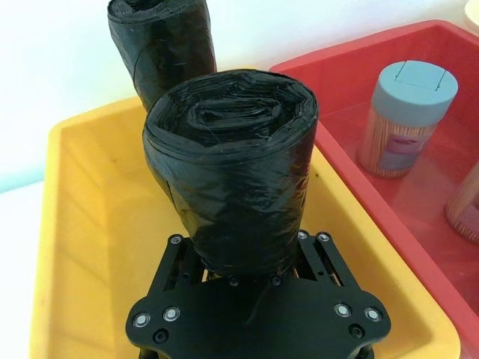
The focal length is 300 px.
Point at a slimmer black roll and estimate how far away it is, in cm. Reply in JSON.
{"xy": [161, 45], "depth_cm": 13.2}
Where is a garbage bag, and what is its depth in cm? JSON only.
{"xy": [233, 165], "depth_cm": 7.7}
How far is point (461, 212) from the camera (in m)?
0.207
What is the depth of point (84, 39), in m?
0.226
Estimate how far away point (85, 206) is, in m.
0.230
